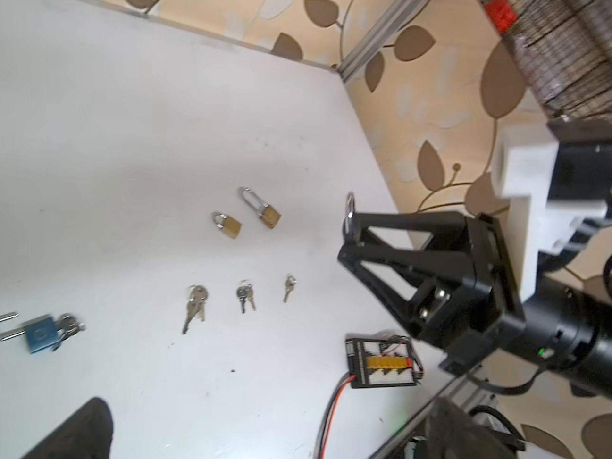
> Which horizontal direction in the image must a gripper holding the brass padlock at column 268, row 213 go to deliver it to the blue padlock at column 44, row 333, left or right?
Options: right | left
left
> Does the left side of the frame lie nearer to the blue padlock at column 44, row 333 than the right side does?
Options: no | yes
yes
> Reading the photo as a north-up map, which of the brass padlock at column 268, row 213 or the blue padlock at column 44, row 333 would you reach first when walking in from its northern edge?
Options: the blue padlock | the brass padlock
the brass padlock
